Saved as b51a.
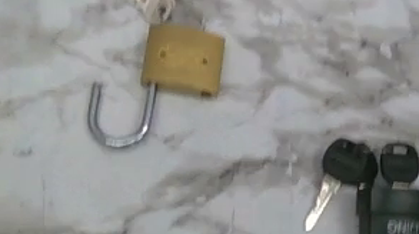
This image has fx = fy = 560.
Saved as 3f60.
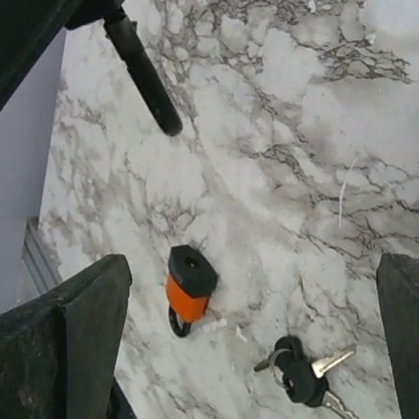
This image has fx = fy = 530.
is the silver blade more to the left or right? right
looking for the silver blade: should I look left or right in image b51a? right
